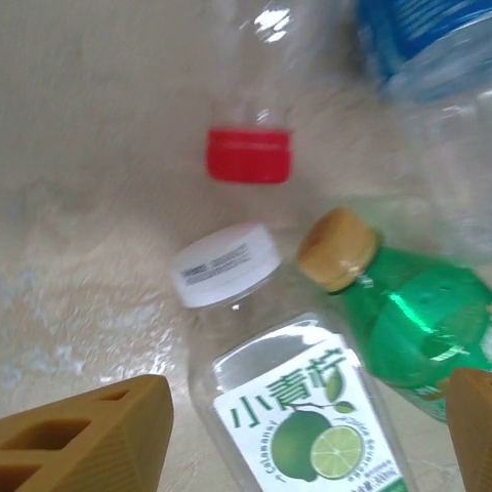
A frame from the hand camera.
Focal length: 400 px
Would pushing the white cap seen at 228,261 away from the green bottle seen at 425,320 send it rightward in this image?
no

If the image were wrongly displayed as its mirror image, which way would one look from the green bottle seen at 425,320 to find the white cap seen at 228,261, left or right?
right

